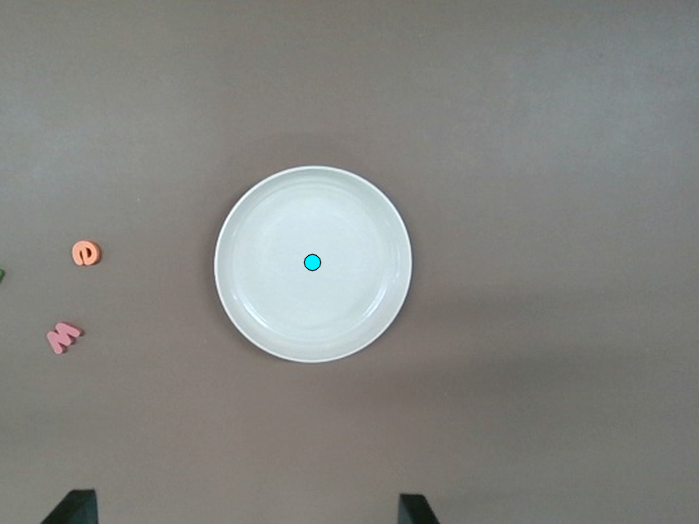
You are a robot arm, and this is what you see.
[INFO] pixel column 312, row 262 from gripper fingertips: 39.0cm
